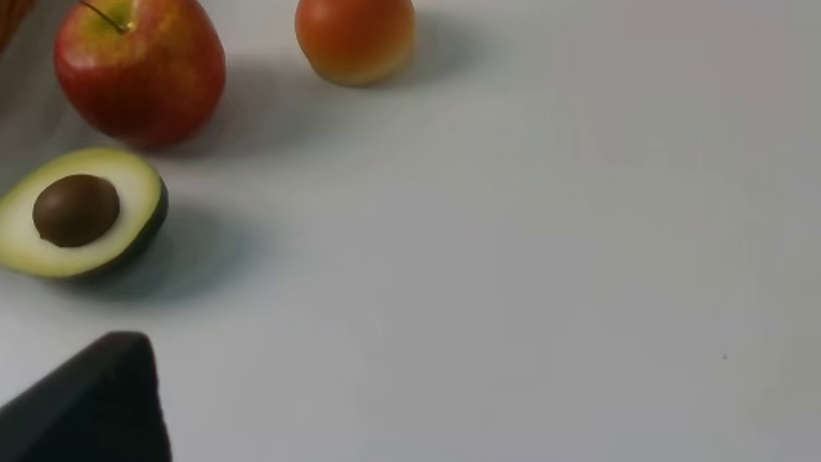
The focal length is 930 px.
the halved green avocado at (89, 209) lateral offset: left: 17.2 cm
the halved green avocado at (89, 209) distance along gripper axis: 27.2 cm
